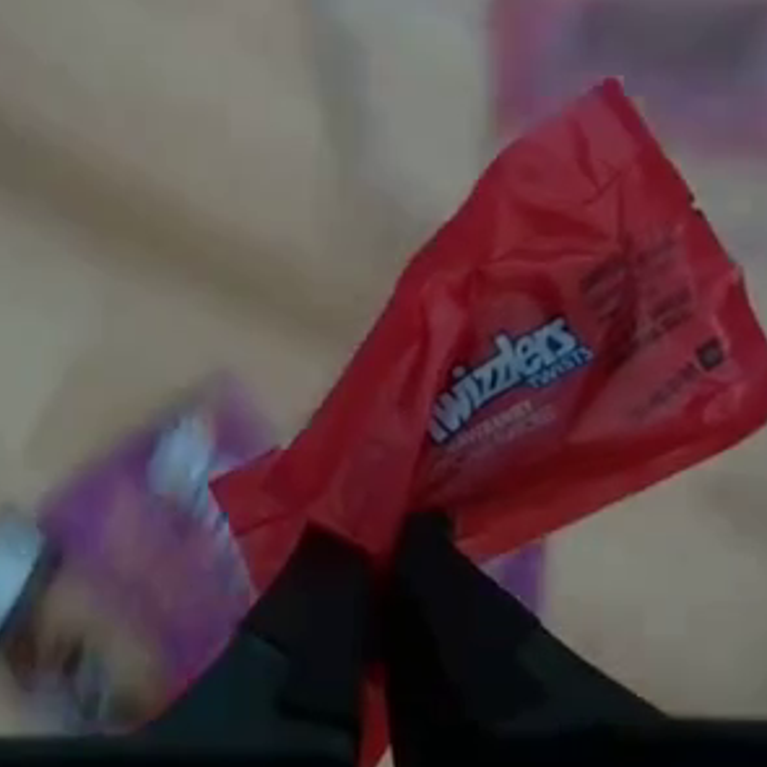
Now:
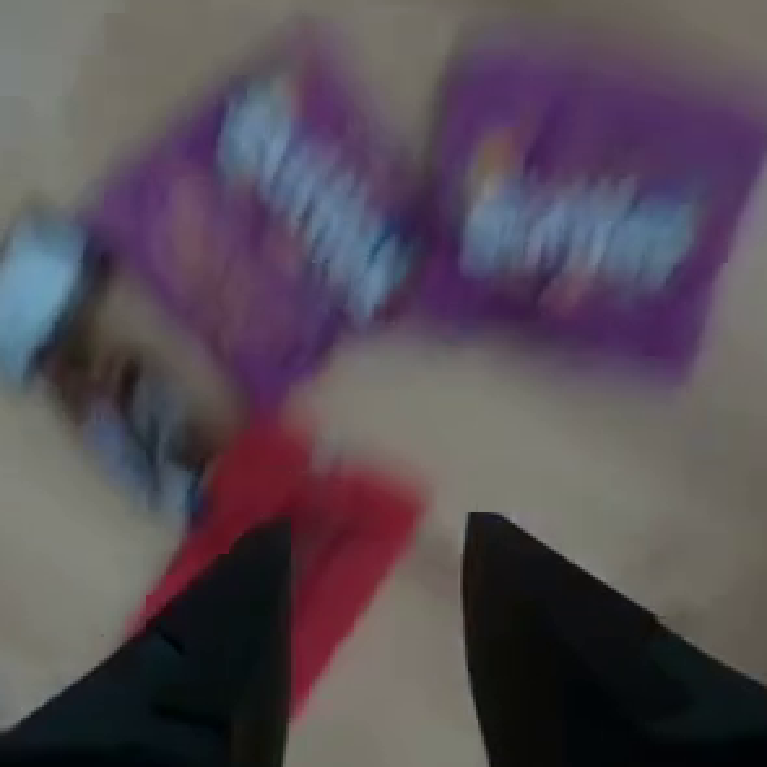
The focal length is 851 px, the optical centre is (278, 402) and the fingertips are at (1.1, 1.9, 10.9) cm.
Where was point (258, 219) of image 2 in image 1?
[181, 527]
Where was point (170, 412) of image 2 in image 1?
[108, 678]
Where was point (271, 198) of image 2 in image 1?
[191, 510]
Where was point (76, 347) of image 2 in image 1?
[26, 630]
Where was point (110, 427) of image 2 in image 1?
[56, 693]
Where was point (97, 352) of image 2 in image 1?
[44, 634]
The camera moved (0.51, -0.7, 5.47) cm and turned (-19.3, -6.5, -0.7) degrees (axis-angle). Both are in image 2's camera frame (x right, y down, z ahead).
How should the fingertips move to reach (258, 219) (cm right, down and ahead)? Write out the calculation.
Same point in image 1: (181, 527)
Lens distortion: small
Corrected for the turn = (181, 527) rotated by (19.3, 6.5, 0.7) degrees = (279, 237)
Parallax in x = 279 − 258 = 21 px
Pixels from centre = 279 − 278 = 1 px
Depth = (focal length × move right − pixels from centre × move ahead) / parallax = (851 × 0.51 − 1 × 5.47) / 21 = (434.01 − 5.47) / 21 = 428.54 / 21 = 20.4 cm
Right of the camera = (x − centre x) × depth / focal length = (258 − 278) × 20.4 / 851 = -0.5 cm
Down from the camera = (y − centre y) × depth / focal length = (219 − 402) × 20.4 / 851 = -4.4 cm
From the fingertips = (right, down, depth) − fingertips = (-0.5, -4.4, 20.4) − (1.1, 1.9, 10.9) = (-1.6, -6.3, 9.5) cm
Between the fingers? no
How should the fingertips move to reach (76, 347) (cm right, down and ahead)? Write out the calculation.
Same point in image 1: (26, 630)
Lens distortion: small
Corrected for the turn = (26, 630) rotated by (19.3, 6.5, 0.7) degrees = (134, 333)
Parallax in x = 134 − 76 = 58 px
Pixels from centre = 134 − 278 = -144 px
Depth = (focal length × move right − pixels from centre × move ahead) / parallax = (851 × 0.51 − (-144) × 5.47) / 58 = (434.01 − (-787.68)) / 58 = 1221.69 / 58 = 21.1 cm
Right of the camera = (x − centre x) × depth / focal length = (76 − 278) × 21.1 / 851 = -5.0 cm
Down from the camera = (y − centre y) × depth / focal length = (347 − 402) × 21.1 / 851 = -1.4 cm
From the fingertips = (right, down, depth) − fingertips = (-5.0, -1.4, 21.1) − (1.1, 1.9, 10.9) = (-6.1, -3.3, 10.2) cm
Between the fingers? no
